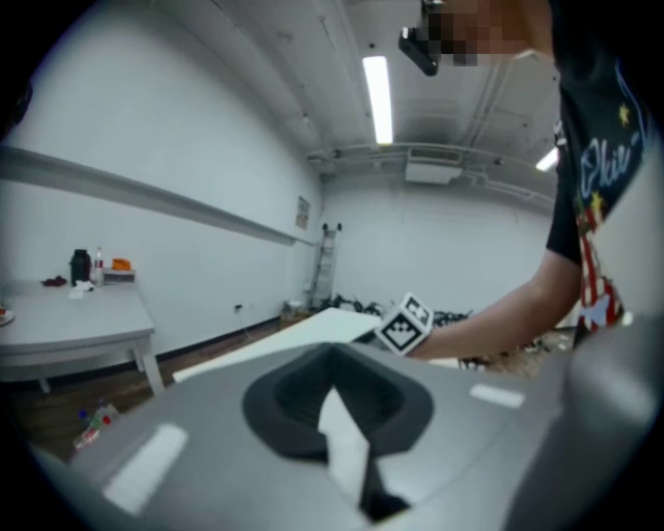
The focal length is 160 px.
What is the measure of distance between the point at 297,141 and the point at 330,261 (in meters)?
2.438

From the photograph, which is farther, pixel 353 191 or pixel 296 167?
pixel 353 191

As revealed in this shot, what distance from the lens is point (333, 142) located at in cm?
253.5

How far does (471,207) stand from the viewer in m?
2.580

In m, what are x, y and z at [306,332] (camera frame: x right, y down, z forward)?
(-0.109, 0.266, 0.585)

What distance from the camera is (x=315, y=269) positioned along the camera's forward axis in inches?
134.33

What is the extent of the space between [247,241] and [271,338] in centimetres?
178.1

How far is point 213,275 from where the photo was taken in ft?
4.847

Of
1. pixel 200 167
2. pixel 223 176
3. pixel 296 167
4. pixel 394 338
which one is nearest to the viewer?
pixel 394 338

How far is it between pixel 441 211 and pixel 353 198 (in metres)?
1.916

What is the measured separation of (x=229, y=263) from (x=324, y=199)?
8.602ft

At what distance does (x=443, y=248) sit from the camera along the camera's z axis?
2.749 meters

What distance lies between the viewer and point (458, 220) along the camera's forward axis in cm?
266.9

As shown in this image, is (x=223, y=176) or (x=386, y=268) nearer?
(x=223, y=176)

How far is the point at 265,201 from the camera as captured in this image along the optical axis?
75.57 inches

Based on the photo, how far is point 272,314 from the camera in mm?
2483

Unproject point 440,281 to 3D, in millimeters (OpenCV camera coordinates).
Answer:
(2097, 322, 2735)

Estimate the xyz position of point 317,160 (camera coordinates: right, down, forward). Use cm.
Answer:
(-31.8, -207.4, 273.0)

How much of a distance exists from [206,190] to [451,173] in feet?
11.957

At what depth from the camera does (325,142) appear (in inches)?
95.63

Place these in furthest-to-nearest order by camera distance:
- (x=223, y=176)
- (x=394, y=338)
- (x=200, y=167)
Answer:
(x=223, y=176)
(x=200, y=167)
(x=394, y=338)

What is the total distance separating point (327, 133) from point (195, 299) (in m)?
3.173

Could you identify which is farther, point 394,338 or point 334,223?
point 334,223
